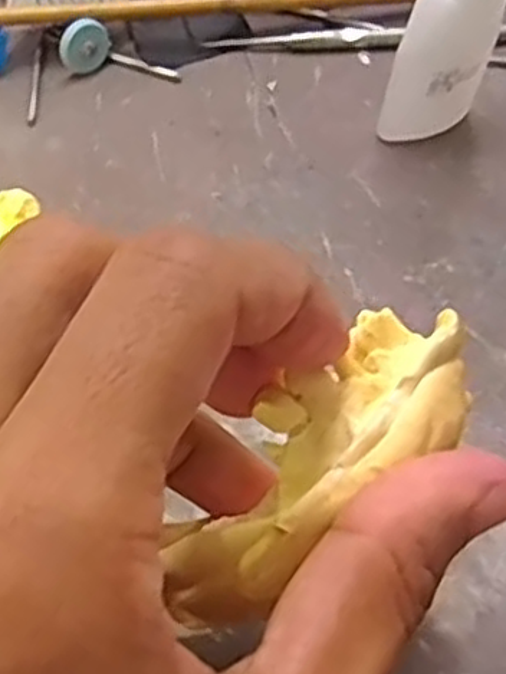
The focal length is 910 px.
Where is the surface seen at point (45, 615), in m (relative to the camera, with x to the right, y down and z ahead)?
(-0.020, 0.027, 0.088)

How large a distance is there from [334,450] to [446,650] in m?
0.06

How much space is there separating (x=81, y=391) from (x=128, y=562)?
0.02 meters

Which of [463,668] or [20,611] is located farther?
[463,668]

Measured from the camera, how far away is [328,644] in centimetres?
12.3

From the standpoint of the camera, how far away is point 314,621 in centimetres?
12.4

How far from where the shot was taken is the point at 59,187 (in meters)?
0.24

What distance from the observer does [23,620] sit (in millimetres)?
87

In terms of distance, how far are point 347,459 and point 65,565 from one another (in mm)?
61

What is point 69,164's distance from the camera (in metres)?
0.24

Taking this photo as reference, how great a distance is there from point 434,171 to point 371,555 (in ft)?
0.50

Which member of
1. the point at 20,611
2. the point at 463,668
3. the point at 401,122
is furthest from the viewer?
the point at 401,122

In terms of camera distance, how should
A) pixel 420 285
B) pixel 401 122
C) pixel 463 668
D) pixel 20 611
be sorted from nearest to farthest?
pixel 20 611 < pixel 463 668 < pixel 420 285 < pixel 401 122

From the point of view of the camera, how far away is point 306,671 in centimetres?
12.0

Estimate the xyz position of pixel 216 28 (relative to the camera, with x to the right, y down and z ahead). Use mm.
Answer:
(-11, -94, 275)

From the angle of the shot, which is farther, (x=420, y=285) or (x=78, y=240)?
(x=420, y=285)

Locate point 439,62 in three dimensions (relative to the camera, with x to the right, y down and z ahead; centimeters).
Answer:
(4.9, -7.2, 23.8)

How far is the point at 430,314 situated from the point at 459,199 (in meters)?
0.04

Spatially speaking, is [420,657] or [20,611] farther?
[420,657]

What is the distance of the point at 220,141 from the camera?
25.4cm

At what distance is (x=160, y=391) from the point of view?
103 millimetres

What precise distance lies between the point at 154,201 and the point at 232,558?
0.12 meters

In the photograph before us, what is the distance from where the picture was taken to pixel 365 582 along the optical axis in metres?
0.13
